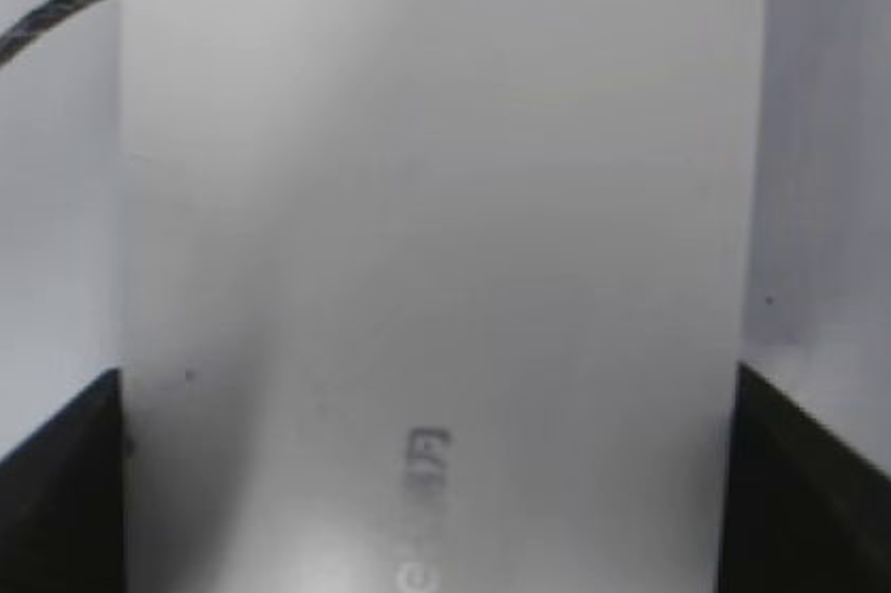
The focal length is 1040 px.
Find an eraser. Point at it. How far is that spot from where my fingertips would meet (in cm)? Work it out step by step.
Where the fingertips would meet: pixel (419, 434), depth ≈ 12.1 cm
Eraser: pixel (435, 214), depth ≈ 10.2 cm
Ahead = object depth - fingertip depth = 10.2 - 12.1 = -1.9 cm
Right of the fingertips ≈ 0.2 cm
Down from the fingertips ≈ -2.5 cm
Distance = √(ahead² + right² + down²) = √((-1.9)² + 0.2² + (-2.5)²) = 3.1 cm
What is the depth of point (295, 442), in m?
0.10
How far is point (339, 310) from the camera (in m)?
0.10
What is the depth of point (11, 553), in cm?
8.1
